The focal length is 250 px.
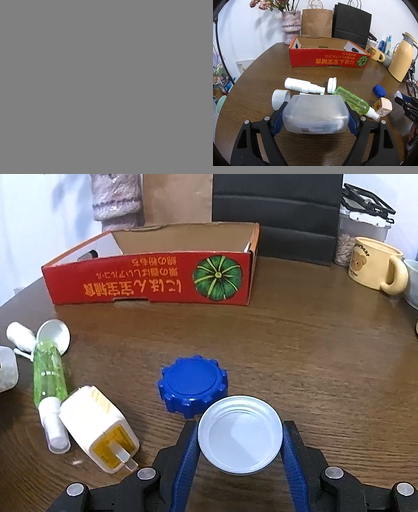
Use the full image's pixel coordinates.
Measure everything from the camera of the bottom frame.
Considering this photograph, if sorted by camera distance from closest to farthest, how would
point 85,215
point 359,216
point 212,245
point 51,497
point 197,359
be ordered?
point 51,497, point 197,359, point 359,216, point 212,245, point 85,215

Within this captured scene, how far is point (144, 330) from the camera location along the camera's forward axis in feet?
0.876

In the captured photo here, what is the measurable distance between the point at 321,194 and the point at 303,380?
372 mm

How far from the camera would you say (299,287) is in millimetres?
342

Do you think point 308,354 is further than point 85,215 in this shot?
No

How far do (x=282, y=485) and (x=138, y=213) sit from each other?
0.652 m

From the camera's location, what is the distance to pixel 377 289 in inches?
13.59

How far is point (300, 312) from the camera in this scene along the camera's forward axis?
0.283 meters

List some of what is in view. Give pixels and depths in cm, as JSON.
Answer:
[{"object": "blue ridged screw cap", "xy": [192, 385], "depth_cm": 17.4}, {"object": "white shallow plastic lid", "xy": [240, 435], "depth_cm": 10.9}]

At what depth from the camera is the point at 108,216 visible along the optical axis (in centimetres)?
51.0

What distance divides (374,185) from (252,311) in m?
0.458

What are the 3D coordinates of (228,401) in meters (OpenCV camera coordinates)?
(0.009, 0.029, 0.120)

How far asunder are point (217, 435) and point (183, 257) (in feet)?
0.707

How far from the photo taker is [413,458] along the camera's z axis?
0.390 feet

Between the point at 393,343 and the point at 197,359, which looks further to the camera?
the point at 393,343

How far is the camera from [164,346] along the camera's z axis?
0.791 feet

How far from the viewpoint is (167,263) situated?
0.912ft

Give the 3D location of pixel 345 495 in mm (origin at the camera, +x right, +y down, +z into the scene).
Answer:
(40, 47, 56)
